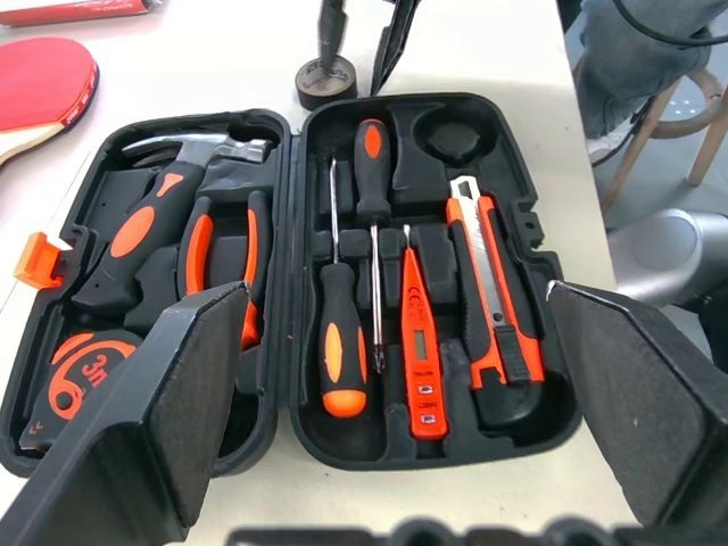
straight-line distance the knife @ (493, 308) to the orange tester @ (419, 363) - 51 millimeters.
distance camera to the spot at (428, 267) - 243 millimeters.
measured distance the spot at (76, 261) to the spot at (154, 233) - 45 millimeters.
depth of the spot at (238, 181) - 277 millimeters.
